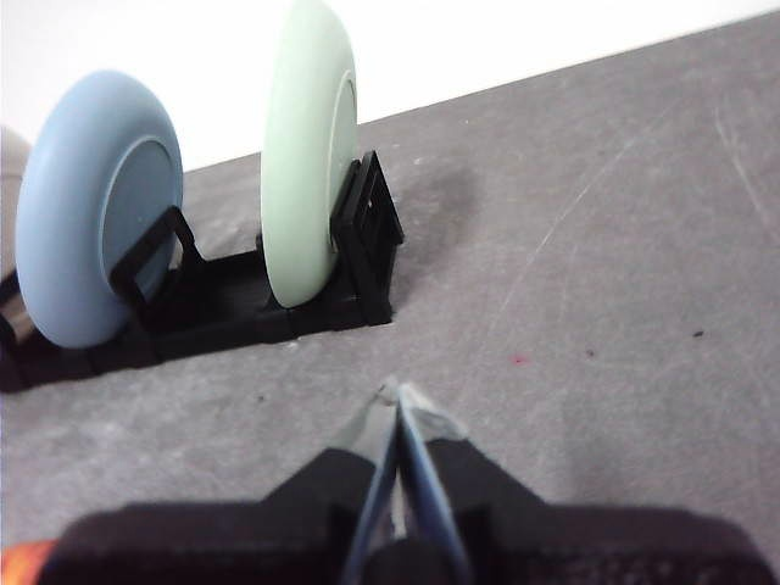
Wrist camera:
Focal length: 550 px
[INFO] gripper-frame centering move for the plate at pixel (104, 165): Left by 18.1 cm; up by 2.2 cm
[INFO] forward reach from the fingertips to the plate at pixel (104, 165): 22.9 cm
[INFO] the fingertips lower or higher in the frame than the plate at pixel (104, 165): Lower
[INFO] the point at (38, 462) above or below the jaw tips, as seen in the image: Below
